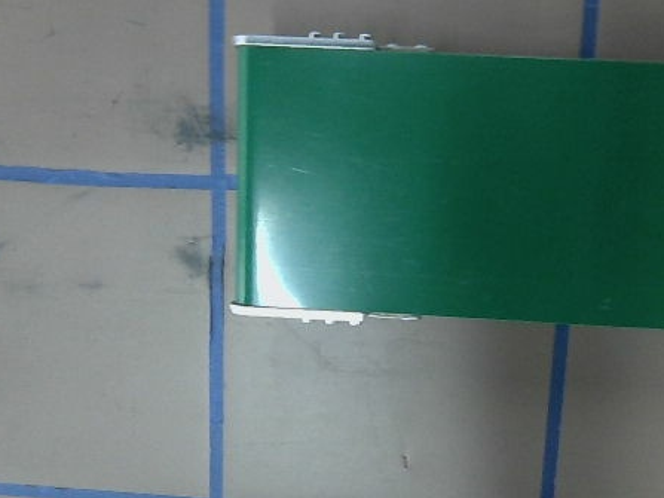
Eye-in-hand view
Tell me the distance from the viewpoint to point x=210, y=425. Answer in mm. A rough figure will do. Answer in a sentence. The camera is separated from point x=210, y=425 by 501 millimeters.
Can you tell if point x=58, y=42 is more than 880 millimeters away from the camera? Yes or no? No.
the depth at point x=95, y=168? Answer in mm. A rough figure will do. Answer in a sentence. The camera is separated from point x=95, y=168 by 488 millimeters.
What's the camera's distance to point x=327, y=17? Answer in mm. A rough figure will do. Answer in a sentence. The distance between the lens and point x=327, y=17 is 459 millimeters.
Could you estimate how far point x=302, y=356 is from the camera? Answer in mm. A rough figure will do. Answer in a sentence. From where the picture was taken, point x=302, y=356 is about 488 millimeters away.
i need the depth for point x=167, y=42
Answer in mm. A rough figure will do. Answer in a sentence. The camera sees point x=167, y=42 at a depth of 473 millimeters.
